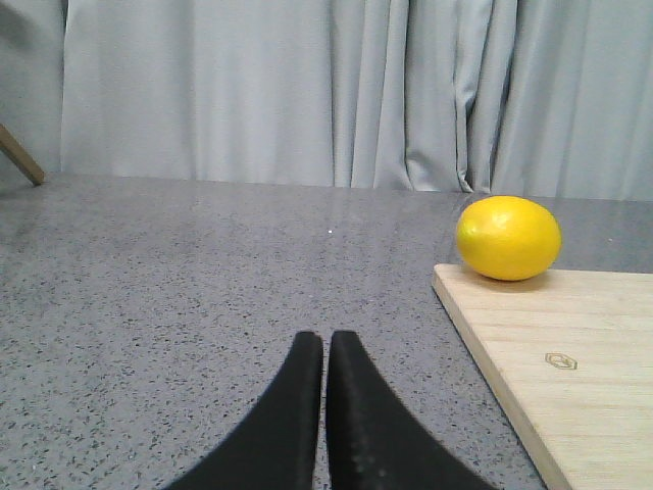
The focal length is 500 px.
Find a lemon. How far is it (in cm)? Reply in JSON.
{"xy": [509, 238], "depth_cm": 35.6}
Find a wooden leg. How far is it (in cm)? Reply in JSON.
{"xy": [20, 155], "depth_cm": 59.0}
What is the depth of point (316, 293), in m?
0.396
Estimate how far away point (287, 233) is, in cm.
52.8
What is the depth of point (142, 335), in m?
0.323
